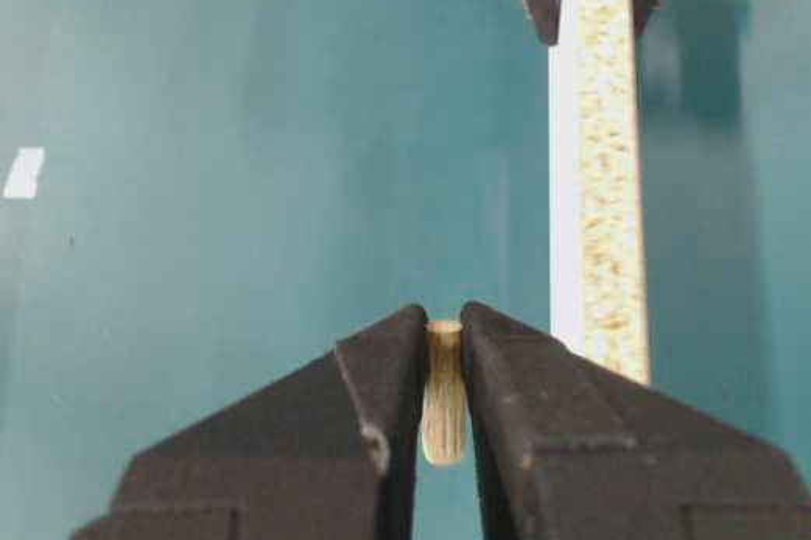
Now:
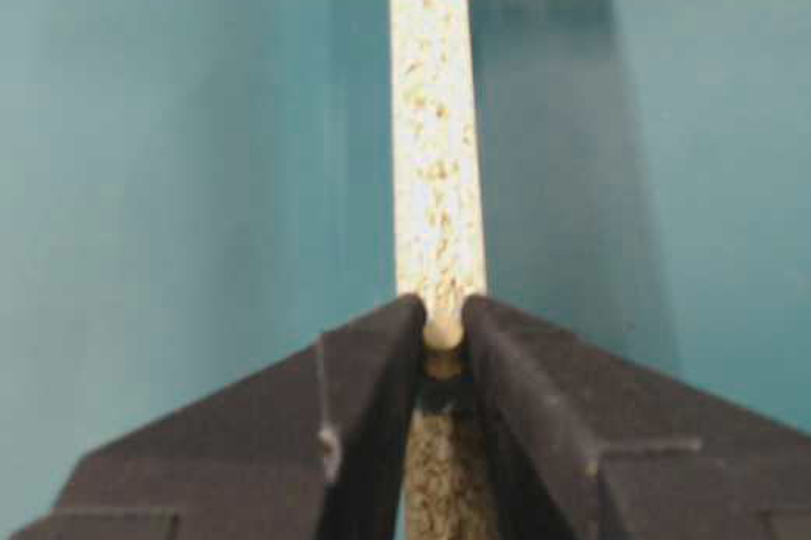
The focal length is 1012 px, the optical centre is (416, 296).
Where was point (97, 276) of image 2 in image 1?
hidden
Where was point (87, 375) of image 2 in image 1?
hidden
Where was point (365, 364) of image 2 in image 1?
on the gripper
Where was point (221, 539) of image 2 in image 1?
on the gripper
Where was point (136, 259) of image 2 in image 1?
hidden
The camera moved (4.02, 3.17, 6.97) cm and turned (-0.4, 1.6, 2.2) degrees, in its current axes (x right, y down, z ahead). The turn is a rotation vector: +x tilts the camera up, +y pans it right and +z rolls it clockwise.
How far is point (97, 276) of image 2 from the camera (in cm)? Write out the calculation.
In image 1: hidden, so can't triangulate
Estimated depth: about 22.8 cm
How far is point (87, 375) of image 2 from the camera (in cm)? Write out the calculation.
In image 1: hidden, so can't triangulate
Estimated depth: about 22.1 cm
